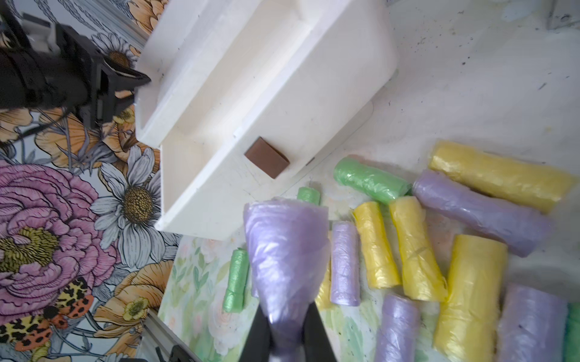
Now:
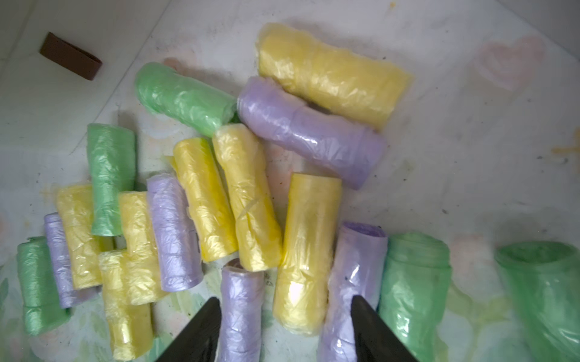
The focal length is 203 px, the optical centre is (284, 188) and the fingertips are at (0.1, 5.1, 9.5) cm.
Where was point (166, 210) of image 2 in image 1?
[345, 244]
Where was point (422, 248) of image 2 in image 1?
out of view
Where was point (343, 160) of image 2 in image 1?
[509, 230]
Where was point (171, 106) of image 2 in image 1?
[360, 182]
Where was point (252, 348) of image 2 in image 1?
out of view
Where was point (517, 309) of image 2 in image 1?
out of view
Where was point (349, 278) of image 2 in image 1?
[524, 327]
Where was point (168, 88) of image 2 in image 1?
[360, 172]
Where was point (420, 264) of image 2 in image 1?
out of view
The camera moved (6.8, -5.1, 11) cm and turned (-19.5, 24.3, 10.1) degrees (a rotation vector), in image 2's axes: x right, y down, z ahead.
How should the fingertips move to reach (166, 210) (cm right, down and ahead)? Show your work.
Match in image 1: (345, 244)
Lens distortion: small
Without the rotation = (345, 244) rotated by (19.5, -24.3, -10.1) degrees = (258, 169)
Parallax in x = 258 - 166 = 92 px
Pixels from centre = 258 - 284 = -26 px
Depth = (focal length * move right - pixels from centre * move ahead) / parallax = (203 * 6.8 - (-26) * 11) / 92 = (1380.4 - (-286)) / 92 = 1666.4 / 92 = 18.1 cm
Right of the camera ≈ -10.5 cm
Down from the camera ≈ 1.8 cm
Offset = (right, down, depth) - fingertips = (-10.5, 1.8, 18.1) - (0.1, 5.1, 9.5) = (-10.6, -3.3, 8.6) cm
Would closing now pinch that exact spot? no
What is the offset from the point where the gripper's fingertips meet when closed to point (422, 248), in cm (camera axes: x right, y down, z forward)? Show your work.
Match in image 1: out of view, so can't triangulate
Estimated depth ≈ 12.6 cm
Right of the camera ≈ 8.5 cm
Down from the camera ≈ 3.4 cm
Offset = (right, down, depth) - fingertips = (8.5, 3.4, 12.6) - (0.1, 5.1, 9.5) = (8.4, -1.7, 3.1) cm
Would closing now pinch that exact spot? no
